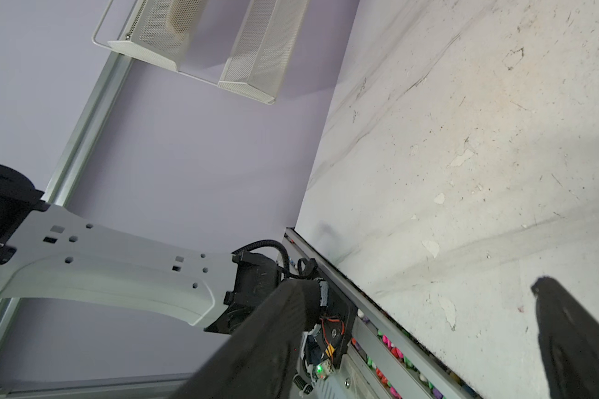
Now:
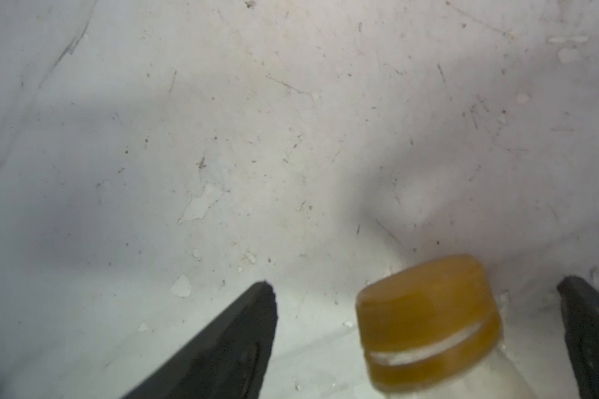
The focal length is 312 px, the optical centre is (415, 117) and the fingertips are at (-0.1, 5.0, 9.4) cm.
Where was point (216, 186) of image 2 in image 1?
[471, 151]
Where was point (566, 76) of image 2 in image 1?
out of view
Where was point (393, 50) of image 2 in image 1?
[579, 92]
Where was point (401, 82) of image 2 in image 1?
[579, 108]
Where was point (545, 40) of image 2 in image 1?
out of view
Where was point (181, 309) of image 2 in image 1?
[436, 209]
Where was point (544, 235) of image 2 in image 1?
out of view
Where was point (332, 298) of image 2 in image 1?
[518, 211]
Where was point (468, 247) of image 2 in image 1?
out of view
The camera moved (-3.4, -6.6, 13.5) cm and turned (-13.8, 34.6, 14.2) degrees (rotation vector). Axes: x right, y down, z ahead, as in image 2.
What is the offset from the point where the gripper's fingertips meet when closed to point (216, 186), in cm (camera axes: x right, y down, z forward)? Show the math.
In image 1: (471, 151)
Lens distortion: small
With the camera's turn undone = (471, 151) rotated by (13.8, -34.6, -14.2) degrees = (271, 83)
Parallax in y = 83 - 186 = -103 px
Pixels from centre = 83 - 117 = -34 px
Depth = (focal length · move down - pixels from centre · move ahead) / parallax = (312 · (-6.6) - (-34) · 13.5) / (-103) = (-2059.2 - (-459)) / (-103) = -1600.2 / (-103) = 15.5 cm
Right of the camera ≈ -9.9 cm
Down from the camera ≈ 3.2 cm
From the fingertips = (right, down, depth) - fingertips = (-9.9, 3.2, 15.5) - (-0.1, 5.0, 9.4) = (-9.8, -1.8, 6.1) cm
Between the fingers? no
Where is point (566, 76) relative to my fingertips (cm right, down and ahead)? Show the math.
In image 1: out of view, so can't triangulate
Depth by eye ≈ 9.8 cm
Right of the camera = (x - centre x) · depth / focal length = (566 - 415) · 9.8 / 312 = 4.7 cm
Down from the camera = (y - centre y) · depth / focal length = (76 - 117) · 9.8 / 312 = -1.3 cm
From the fingertips = (right, down, depth) - fingertips = (4.7, -1.3, 9.8) - (-0.1, 5.0, 9.4) = (4.8, -6.3, 0.4) cm
Between the fingers? no
